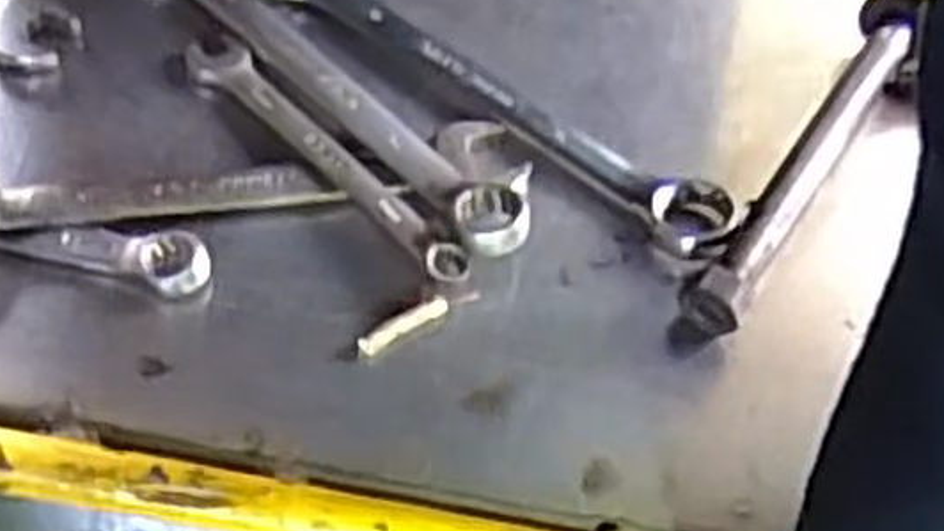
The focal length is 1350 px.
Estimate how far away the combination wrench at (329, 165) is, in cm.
38.5
